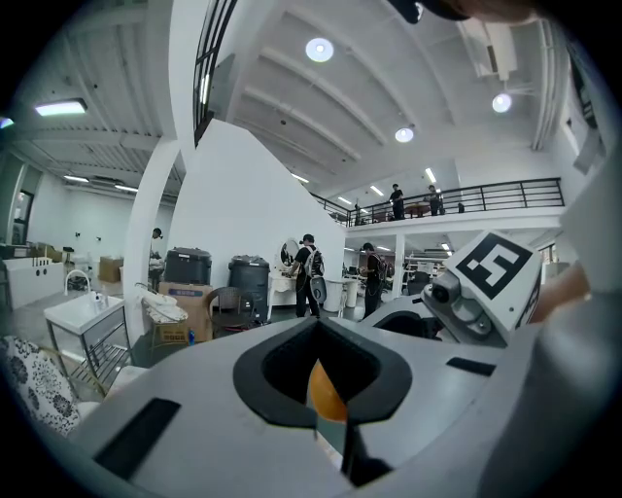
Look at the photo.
Which of the spot at (289, 228) or the spot at (229, 192) is the shorter distance from the camera? -> spot at (229, 192)
Looking at this photo, what's the depth of the spot at (232, 176), in m? Roughly is fine. Leave out the unit. -> 2.3
Taking depth into account, what's the distance between the spot at (193, 228) and the spot at (219, 316), in m? Roughly is fine. Leave out the unit. -> 1.5
How far does the spot at (229, 192) sit from the spot at (255, 155), in m? Roughly is fine. Leave out the unit. -> 0.9
Quick check: how far is the spot at (232, 176) from the spot at (289, 228), in m? Roughly is fine. Leave out the unit. -> 1.4
How far back from the lens is the spot at (197, 271), in m? Roughly is fine. Leave out the unit. -> 1.4
